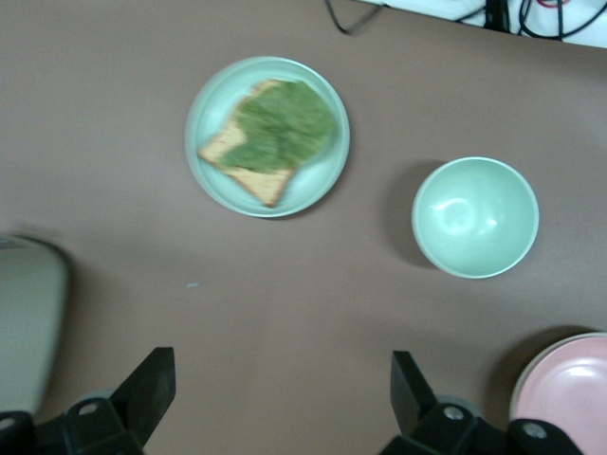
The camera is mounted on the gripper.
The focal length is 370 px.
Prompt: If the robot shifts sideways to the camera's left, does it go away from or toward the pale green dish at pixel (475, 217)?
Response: away from

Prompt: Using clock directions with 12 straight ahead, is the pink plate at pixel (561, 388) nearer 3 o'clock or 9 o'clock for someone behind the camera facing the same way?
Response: 3 o'clock

